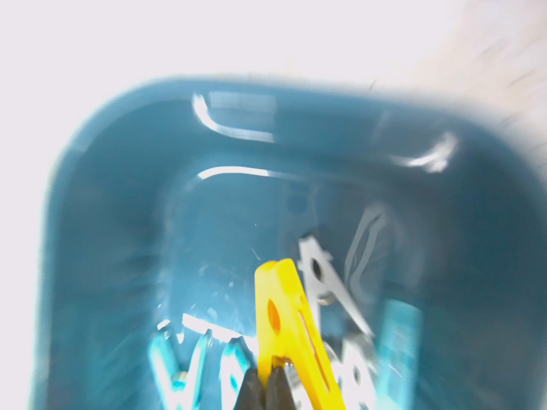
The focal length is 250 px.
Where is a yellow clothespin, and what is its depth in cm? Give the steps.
Pixel: (288, 336)
Opposite edges: (257, 369), (323, 345)
Size in the image = √((323 - 257)² + (369 - 345)²) = 70 px
Actual size ≈ 2.3 cm
Distance = focal length × actual size / size in the image = 250 × 2.3 / 70 = 8.2 cm
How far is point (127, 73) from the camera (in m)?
0.14
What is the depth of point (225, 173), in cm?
13.8
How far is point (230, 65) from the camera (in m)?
0.14
